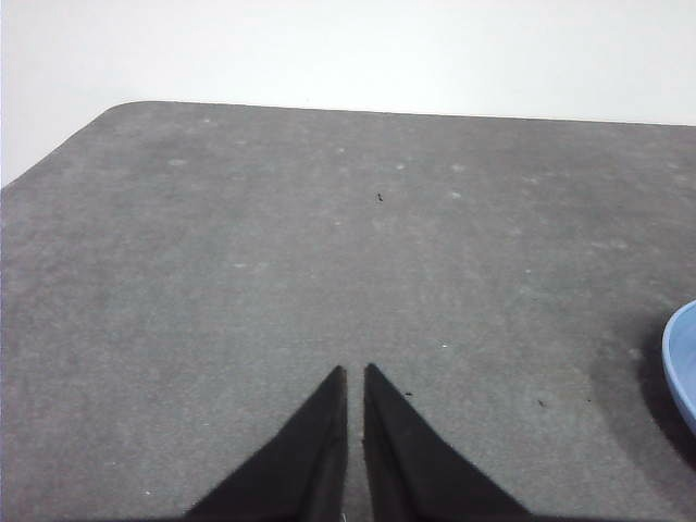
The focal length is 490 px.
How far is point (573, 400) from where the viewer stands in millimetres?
277

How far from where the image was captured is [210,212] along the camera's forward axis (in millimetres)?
438

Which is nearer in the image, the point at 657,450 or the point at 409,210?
the point at 657,450

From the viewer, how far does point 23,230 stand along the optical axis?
0.397 m

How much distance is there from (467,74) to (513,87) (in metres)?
0.073

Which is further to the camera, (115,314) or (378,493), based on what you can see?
(115,314)

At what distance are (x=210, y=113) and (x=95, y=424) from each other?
1.692 feet

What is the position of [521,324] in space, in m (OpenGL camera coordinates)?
(0.111, -0.042, -0.331)

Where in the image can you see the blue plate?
(684, 364)

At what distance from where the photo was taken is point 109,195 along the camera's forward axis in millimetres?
456

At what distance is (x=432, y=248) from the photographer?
40.9cm

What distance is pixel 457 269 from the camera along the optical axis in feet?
1.258

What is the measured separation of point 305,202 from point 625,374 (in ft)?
0.971

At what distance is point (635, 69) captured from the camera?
705mm

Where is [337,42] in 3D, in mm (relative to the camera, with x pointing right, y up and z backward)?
(-25, 294, -667)

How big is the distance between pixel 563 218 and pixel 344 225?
21.0 cm

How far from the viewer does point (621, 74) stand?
708mm

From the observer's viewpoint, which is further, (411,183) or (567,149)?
(567,149)
